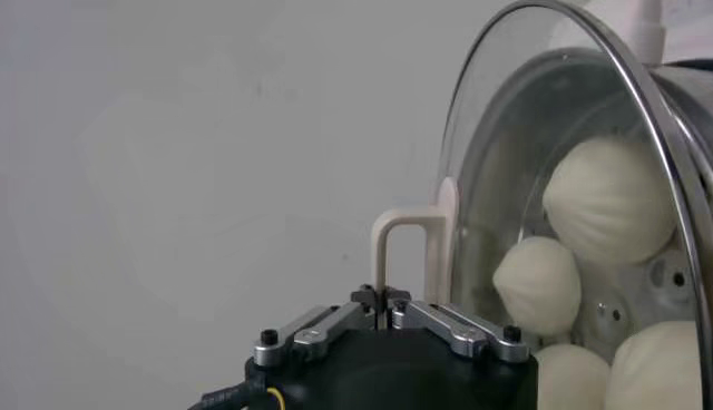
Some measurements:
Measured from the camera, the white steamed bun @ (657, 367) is 15.0 centimeters away.
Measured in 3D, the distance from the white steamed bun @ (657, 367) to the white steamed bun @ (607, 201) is 8.7 centimeters.
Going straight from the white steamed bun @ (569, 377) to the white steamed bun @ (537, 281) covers 6.7 centimeters.
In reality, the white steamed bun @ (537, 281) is 5.9 centimeters wide.
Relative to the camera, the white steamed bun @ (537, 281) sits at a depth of 27.0 centimeters.
